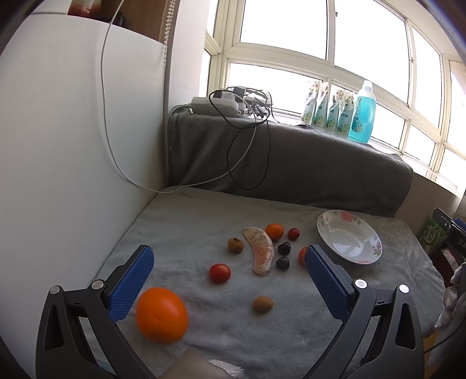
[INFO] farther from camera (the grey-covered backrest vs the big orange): grey-covered backrest
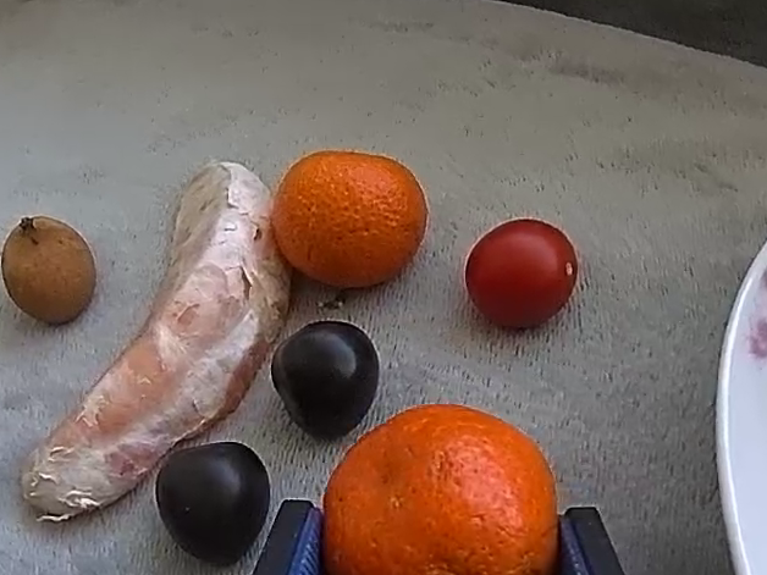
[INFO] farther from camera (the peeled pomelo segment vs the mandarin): peeled pomelo segment
